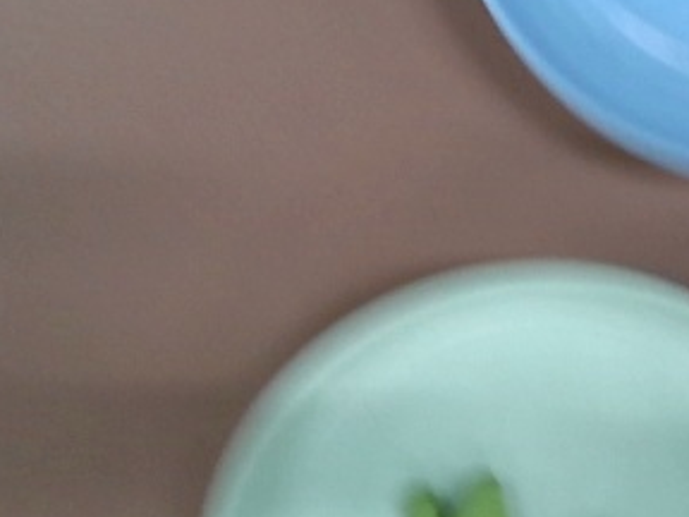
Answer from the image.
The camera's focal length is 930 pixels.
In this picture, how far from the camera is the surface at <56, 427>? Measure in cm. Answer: 30.3cm
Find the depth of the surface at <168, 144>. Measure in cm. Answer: 28.2cm
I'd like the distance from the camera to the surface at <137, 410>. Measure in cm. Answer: 29.9cm
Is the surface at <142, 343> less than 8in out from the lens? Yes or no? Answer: No
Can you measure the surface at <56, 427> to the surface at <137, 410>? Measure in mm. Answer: 25mm
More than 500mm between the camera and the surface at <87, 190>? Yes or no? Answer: No
